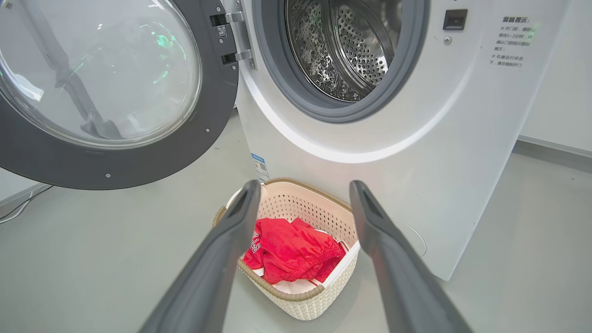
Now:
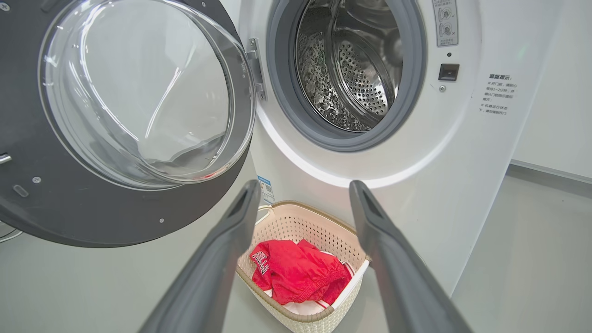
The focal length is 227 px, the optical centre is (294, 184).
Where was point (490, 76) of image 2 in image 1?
[504, 19]
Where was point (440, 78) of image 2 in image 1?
[445, 28]
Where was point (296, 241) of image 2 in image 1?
[290, 220]
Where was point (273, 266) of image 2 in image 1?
[265, 245]
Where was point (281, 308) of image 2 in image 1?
[271, 288]
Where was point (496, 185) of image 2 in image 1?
[505, 153]
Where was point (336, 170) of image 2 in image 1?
[331, 144]
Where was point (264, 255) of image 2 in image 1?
[256, 234]
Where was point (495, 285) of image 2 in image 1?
[498, 265]
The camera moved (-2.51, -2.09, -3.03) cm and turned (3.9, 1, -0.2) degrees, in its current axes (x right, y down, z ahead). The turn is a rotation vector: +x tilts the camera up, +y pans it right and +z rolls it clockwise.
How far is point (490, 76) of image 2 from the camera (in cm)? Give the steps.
Match in image 1: (504, 19)
Lens distortion: too large to triangulate
Depth ≈ 25.4 cm
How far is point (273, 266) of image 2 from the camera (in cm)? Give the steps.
Match in image 1: (265, 245)
Lens distortion: small
Corrected for the turn = (265, 245) rotated by (-3.9, -1, 0.2) degrees = (260, 262)
Parallax in x = 260 − 273 = -13 px
Pixels from centre = 260 − 294 = -34 px
Depth = (focal length × move right − pixels from centre × move ahead) ÷ parallax = (227 × (-2.51) − (-34) × (-3.03)) ÷ (-13) = (-569.77 − 103.02) ÷ (-13) = -672.79 ÷ (-13) = 51.8 cm
